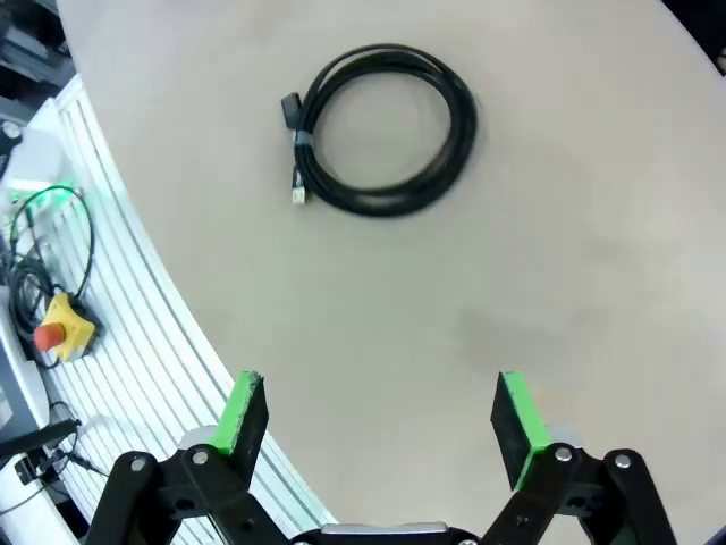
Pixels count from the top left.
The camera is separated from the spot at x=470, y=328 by 32.1 cm.
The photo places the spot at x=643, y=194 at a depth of 29.6 cm.
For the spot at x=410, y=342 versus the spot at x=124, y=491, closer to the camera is the spot at x=124, y=491.
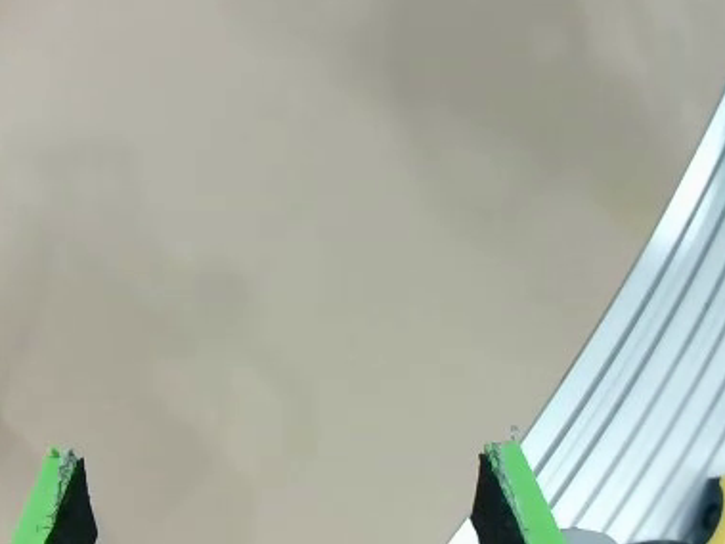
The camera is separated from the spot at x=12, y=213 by 42.0 cm.
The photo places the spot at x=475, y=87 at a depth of 46.7 cm.
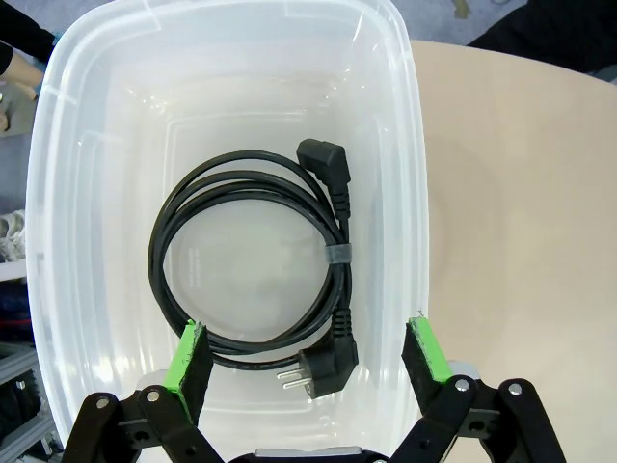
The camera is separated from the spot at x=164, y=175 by 25.8 cm.
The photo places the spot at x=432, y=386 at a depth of 10.1 cm.
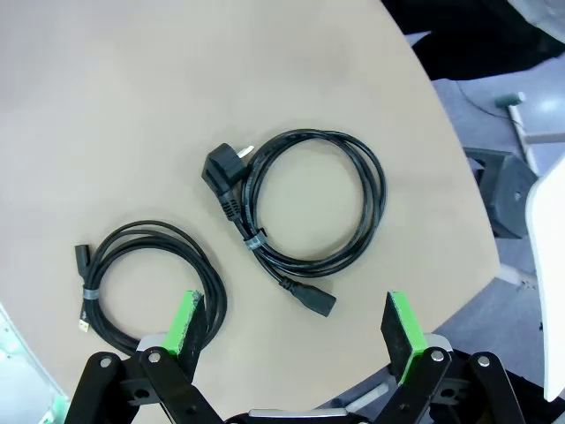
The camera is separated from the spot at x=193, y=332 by 12.1 cm.
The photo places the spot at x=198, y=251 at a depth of 30.0 cm.
